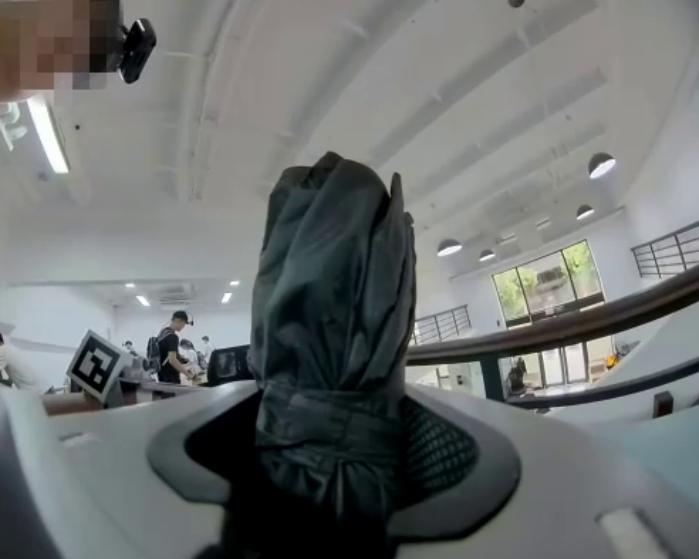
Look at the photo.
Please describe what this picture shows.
A folded black umbrella stands close to the camera in a bright white hall with a curved ceiling, hanging lamps, and people in the background.
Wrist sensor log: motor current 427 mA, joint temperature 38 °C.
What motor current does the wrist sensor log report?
The reported motor current is 427 mA.
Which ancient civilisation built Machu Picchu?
The Inca civilisation.
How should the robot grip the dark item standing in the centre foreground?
Gently but firmly, around its strapped middle.
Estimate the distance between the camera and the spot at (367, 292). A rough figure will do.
Approx. 0.1 metres.
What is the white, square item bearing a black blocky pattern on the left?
A fiducial marker.
